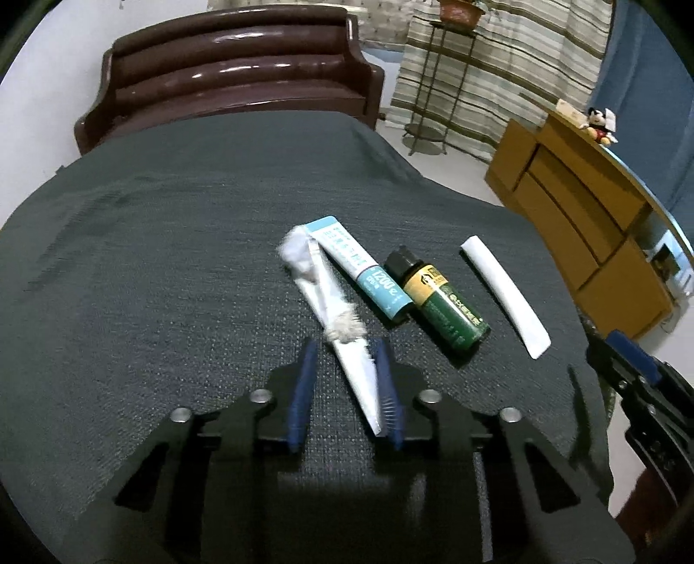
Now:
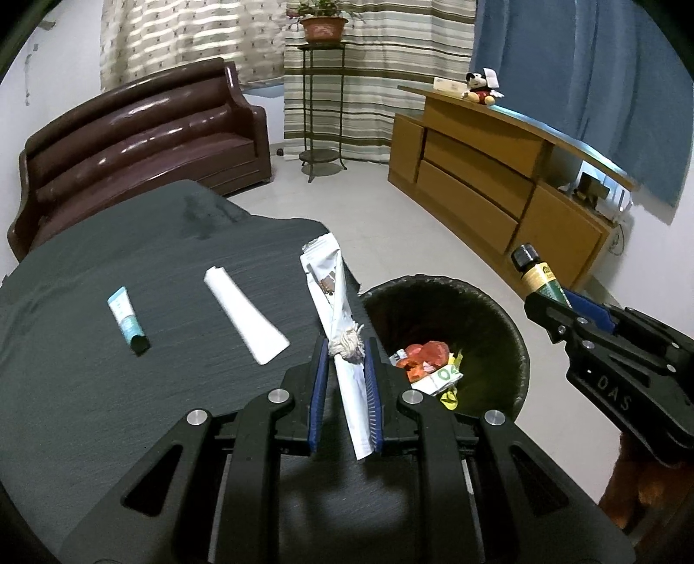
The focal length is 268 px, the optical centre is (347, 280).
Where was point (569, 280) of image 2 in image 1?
[629, 335]
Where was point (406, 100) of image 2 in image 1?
[521, 108]
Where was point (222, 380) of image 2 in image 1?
[505, 370]
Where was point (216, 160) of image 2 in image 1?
[323, 105]
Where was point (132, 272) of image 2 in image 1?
[332, 196]
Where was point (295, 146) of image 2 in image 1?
[399, 115]
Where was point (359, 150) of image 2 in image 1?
[462, 140]
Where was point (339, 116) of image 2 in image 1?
[454, 102]
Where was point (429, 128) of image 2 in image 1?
[542, 145]
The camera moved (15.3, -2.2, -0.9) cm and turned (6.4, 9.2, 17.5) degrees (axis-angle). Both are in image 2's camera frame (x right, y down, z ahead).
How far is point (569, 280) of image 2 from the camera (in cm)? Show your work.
In image 1: (629, 335)
Lens distortion: too large to triangulate
Depth: about 69.1 cm
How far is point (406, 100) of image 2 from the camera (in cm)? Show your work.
In image 1: (521, 108)
Lens distortion: too large to triangulate
Depth: about 145.8 cm
